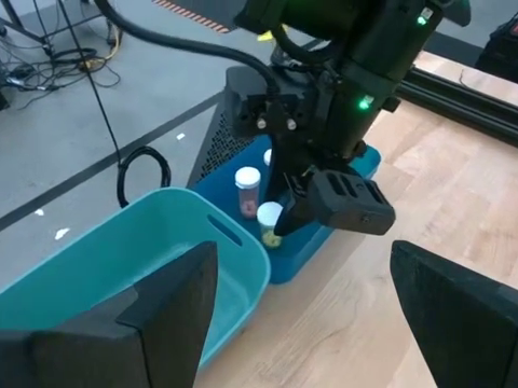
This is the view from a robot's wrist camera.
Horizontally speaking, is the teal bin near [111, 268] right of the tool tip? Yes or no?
No.
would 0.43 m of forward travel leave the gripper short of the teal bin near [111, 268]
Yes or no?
No.
